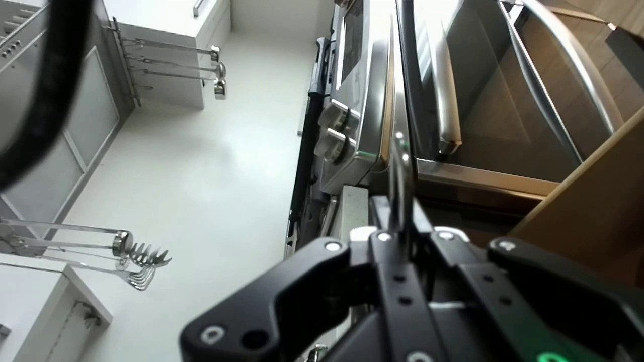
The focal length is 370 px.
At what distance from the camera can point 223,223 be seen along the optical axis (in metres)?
1.261

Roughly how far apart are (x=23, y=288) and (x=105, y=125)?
0.690 m

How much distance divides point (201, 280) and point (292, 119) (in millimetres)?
786

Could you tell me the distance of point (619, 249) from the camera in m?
0.581

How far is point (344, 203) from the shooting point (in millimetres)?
543

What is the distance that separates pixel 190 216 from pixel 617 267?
1136 mm

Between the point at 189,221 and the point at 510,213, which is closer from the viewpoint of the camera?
the point at 510,213

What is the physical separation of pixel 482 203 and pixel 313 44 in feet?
5.280

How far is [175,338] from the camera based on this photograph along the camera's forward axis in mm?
1027

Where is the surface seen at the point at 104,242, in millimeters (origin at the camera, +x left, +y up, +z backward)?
(670, -184, -1126)

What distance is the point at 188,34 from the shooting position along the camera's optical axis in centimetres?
128.3

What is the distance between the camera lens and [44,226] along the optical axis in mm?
1046

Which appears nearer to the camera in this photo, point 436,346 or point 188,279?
point 436,346

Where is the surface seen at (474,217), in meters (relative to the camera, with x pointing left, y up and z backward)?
(-0.245, -0.058, -0.604)

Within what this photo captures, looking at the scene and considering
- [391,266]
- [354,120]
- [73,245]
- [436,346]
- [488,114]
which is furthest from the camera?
[73,245]

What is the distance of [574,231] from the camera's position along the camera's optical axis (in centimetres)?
55.5

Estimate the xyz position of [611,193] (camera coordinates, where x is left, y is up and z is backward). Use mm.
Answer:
(-380, -15, -490)

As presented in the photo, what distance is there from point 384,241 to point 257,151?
1385 mm

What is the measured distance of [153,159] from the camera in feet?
4.429

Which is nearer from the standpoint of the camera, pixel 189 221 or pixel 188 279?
pixel 188 279

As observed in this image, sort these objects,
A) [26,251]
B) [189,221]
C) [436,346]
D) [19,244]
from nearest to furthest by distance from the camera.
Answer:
[436,346] < [19,244] < [26,251] < [189,221]

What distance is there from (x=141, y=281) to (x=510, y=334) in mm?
1186

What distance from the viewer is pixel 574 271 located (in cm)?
10.7
